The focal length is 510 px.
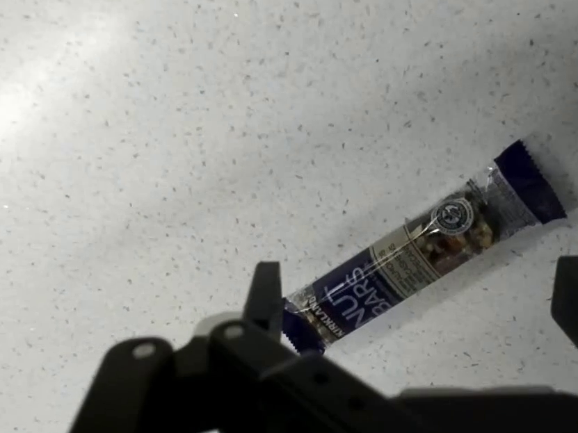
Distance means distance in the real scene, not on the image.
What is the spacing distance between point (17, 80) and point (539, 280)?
0.295 metres

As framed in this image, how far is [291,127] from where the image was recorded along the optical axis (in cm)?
25.8

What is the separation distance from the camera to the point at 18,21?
10.31 inches

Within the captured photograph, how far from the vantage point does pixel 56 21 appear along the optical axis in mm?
258

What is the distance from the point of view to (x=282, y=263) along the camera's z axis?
0.290m

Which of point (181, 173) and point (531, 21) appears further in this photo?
point (181, 173)

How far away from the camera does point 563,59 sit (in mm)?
222

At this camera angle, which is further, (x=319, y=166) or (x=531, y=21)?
(x=319, y=166)

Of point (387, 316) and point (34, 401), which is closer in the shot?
point (387, 316)

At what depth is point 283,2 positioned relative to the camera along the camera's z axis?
23.5 centimetres

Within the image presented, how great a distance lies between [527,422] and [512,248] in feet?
0.639

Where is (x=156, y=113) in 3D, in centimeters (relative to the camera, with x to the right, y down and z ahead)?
(-6.8, -5.3, 26.8)

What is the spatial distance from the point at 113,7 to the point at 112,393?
8.29 inches

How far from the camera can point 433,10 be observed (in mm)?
225

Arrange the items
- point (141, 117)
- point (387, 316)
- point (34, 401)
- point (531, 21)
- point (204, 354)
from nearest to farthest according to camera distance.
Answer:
point (204, 354) → point (531, 21) → point (141, 117) → point (387, 316) → point (34, 401)

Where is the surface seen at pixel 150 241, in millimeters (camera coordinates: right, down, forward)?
(-80, 15, 299)

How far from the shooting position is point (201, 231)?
0.291 metres

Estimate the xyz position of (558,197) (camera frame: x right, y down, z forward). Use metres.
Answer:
(0.135, -0.009, 0.247)

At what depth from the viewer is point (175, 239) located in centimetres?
29.6

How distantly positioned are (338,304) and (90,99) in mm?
168

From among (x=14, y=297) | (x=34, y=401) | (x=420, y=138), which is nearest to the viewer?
(x=420, y=138)

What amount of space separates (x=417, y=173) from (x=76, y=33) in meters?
0.183
